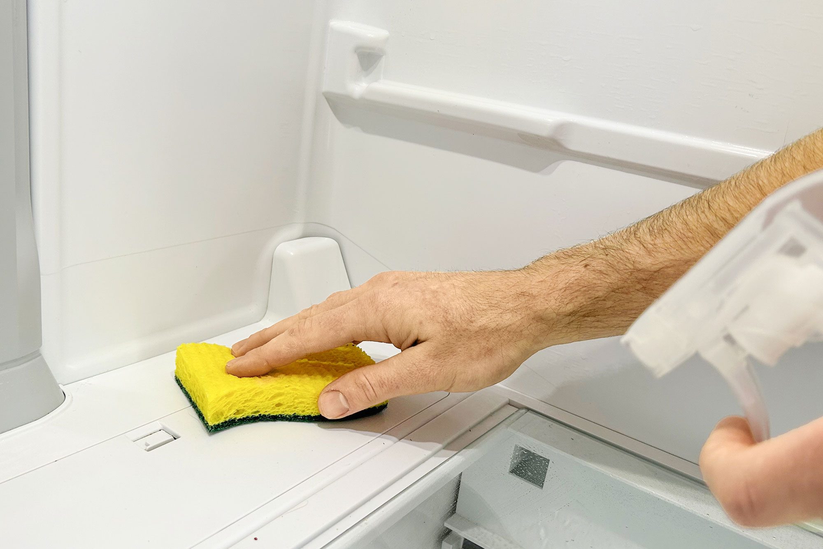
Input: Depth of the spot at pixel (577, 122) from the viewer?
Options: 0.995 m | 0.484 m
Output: 0.484 m
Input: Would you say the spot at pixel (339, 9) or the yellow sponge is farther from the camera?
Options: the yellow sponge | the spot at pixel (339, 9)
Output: the spot at pixel (339, 9)
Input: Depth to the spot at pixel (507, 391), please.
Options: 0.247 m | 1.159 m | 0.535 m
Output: 0.535 m
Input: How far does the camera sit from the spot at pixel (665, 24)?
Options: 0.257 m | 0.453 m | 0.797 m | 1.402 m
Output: 0.453 m
